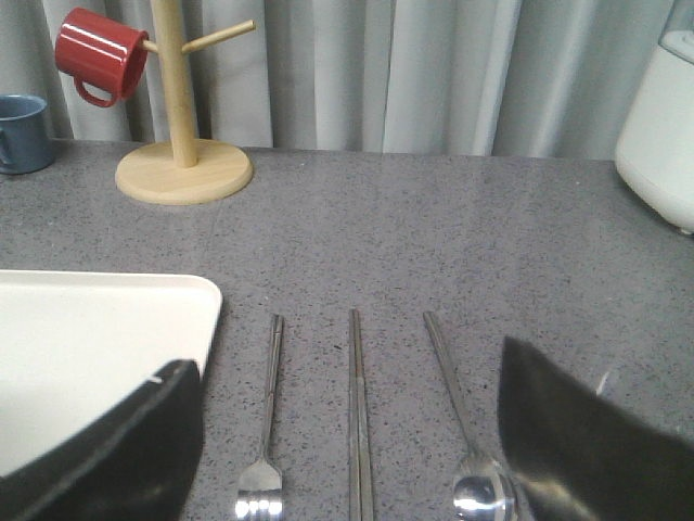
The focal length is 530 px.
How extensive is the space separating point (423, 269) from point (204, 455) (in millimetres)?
251

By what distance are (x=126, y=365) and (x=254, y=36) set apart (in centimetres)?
40.2

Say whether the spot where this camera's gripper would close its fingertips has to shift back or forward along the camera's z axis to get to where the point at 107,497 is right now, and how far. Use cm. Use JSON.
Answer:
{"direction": "back", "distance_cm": 4.2}

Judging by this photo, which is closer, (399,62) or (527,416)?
(527,416)

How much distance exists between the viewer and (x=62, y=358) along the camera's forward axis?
37.8 cm

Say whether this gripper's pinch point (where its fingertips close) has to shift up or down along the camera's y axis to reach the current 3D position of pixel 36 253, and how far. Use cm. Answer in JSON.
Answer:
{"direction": "up", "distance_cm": 2.7}

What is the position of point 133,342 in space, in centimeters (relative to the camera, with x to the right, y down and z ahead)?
(-15.4, 6.9, 39.4)

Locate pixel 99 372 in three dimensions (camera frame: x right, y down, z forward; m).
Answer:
(-0.168, 0.086, 0.370)

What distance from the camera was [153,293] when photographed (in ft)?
1.44

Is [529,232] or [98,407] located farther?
[529,232]

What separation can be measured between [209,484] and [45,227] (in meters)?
0.33

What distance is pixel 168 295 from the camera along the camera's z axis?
436 mm

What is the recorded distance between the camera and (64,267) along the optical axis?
0.46m

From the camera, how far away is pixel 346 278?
47.3 centimetres

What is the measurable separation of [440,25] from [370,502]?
51.2 cm

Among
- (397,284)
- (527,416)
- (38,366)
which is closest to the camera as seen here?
(527,416)

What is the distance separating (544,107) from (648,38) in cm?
13.1

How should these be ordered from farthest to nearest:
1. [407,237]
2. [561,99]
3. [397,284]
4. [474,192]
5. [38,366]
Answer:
[561,99], [474,192], [407,237], [397,284], [38,366]

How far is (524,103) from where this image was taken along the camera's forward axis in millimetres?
683

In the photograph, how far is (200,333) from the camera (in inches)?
15.95

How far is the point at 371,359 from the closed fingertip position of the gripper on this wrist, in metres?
0.28

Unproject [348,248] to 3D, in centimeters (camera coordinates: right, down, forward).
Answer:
(0.5, 0.0, 51.3)

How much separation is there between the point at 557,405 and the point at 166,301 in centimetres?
38.7

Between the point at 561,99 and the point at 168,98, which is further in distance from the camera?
the point at 561,99

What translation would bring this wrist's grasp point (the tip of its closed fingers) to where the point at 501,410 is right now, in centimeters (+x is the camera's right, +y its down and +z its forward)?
(3.2, 0.4, 0.2)

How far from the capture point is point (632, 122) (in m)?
0.59

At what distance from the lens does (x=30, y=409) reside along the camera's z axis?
13.48 inches
